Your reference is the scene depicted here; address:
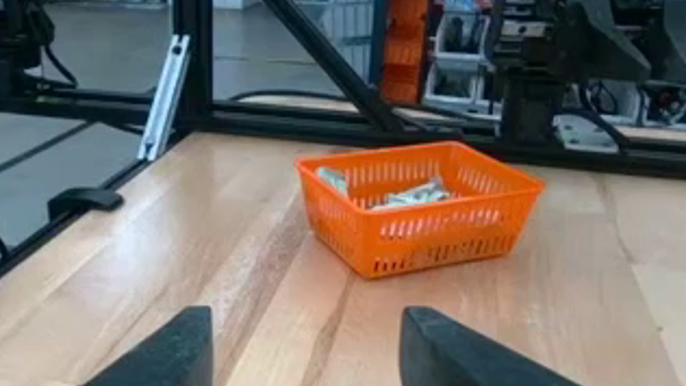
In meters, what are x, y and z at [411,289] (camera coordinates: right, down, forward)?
(0.044, 0.065, 0.482)

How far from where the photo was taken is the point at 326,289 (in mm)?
472

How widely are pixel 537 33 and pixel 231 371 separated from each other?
1.135 feet

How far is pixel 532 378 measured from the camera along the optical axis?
0.08 metres

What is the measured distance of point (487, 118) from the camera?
81.6cm

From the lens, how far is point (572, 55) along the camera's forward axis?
0.55m

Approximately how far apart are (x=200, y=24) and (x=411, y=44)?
1.95 m

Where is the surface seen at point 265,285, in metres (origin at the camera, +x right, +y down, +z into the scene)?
(-0.053, 0.062, 0.469)

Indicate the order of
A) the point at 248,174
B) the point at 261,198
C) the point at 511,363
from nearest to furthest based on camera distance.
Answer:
the point at 511,363, the point at 261,198, the point at 248,174

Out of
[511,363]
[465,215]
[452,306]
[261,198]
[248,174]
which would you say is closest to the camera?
[511,363]

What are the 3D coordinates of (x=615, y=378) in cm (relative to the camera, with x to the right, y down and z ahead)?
(14.6, 10.2, 40.7)

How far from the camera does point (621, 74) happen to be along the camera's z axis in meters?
0.51

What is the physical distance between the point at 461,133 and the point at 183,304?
1.340 ft

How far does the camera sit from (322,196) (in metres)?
0.50

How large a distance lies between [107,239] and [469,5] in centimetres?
199.3

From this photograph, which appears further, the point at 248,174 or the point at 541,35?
the point at 248,174

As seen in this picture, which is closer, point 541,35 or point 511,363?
point 511,363

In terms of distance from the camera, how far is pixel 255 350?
1.305ft

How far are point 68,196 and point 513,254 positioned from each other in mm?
359

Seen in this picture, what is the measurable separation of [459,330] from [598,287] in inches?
17.17

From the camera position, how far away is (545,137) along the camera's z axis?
74.6cm

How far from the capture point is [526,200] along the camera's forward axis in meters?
0.52

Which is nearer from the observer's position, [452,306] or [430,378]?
[430,378]
